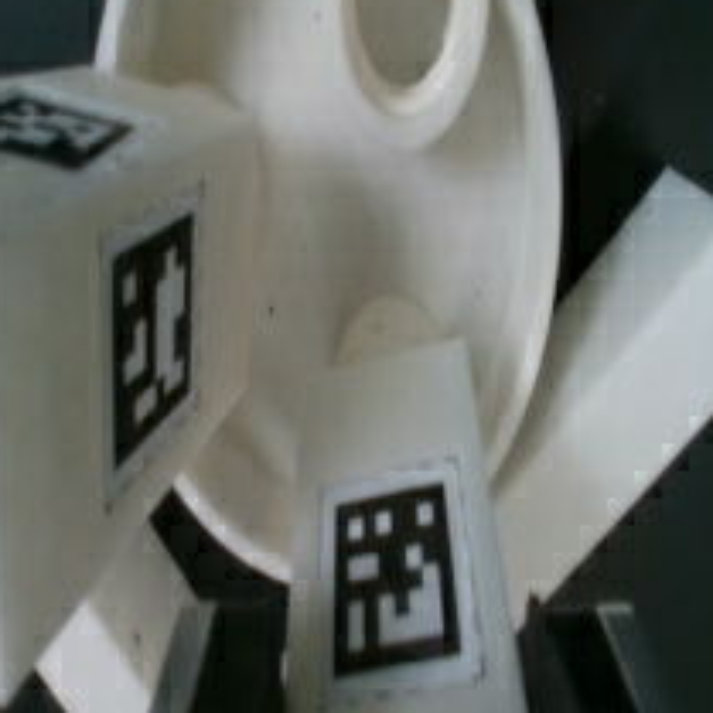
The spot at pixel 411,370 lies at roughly 10.2 cm from the camera.
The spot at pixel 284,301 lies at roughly 13.9 cm from the camera.
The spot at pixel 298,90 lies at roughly 12.8 cm from the camera.
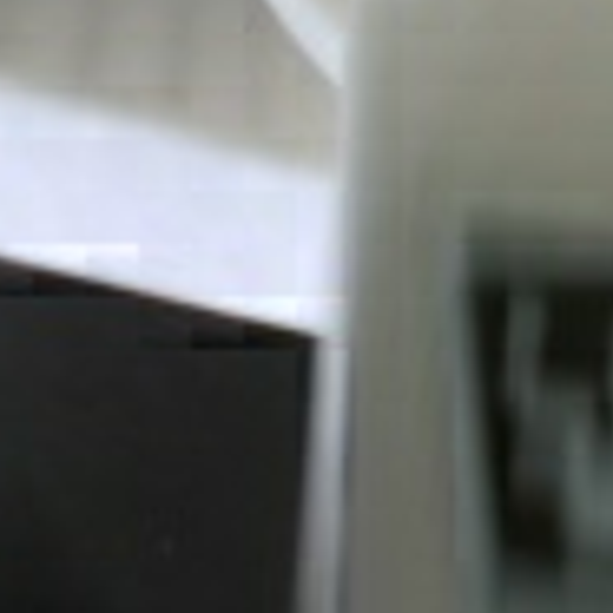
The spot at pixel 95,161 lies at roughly 13.0 cm from the camera.
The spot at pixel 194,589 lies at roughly 25.7 cm from the camera.
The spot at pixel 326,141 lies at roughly 12.8 cm from the camera.
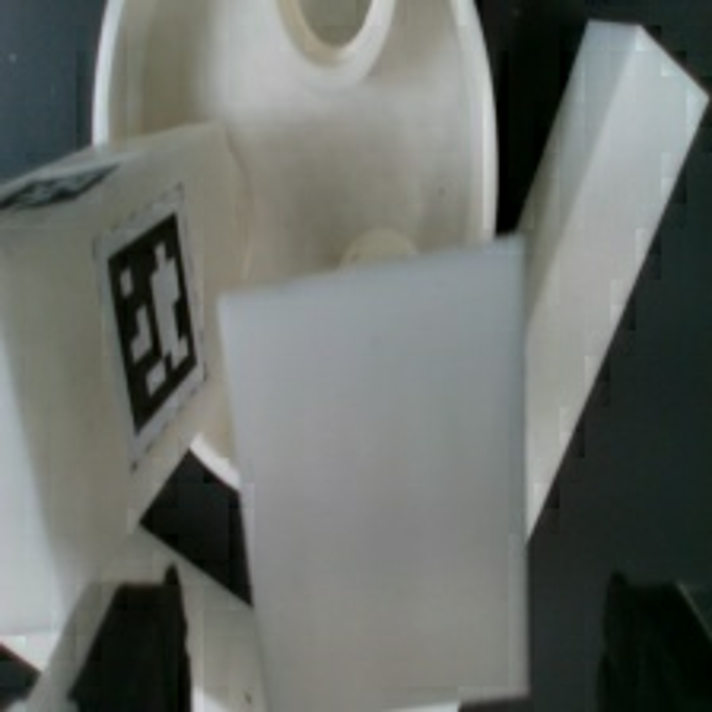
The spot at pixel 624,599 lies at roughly 7.8 cm from the camera.
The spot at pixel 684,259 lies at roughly 15.7 cm from the camera.
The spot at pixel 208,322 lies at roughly 11.9 cm from the camera.
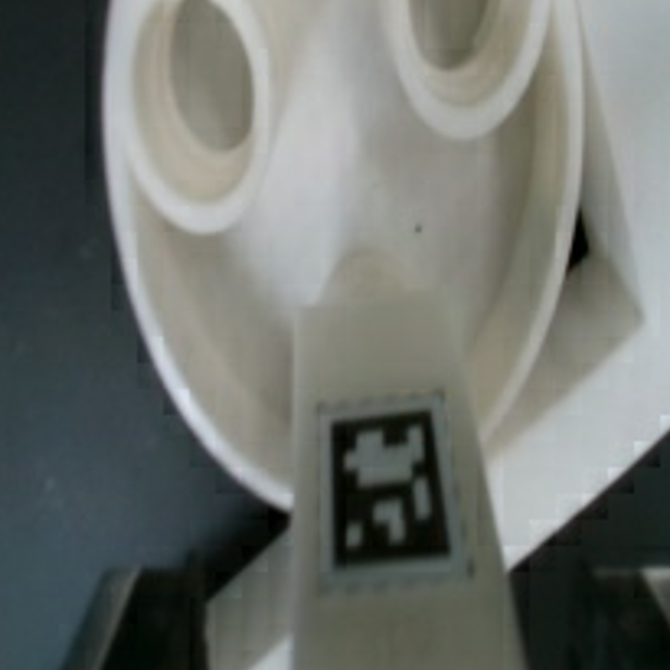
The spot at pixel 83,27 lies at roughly 13.1 cm from the camera.
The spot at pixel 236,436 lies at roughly 13.5 cm from the camera.
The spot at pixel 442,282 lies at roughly 14.6 cm from the camera.
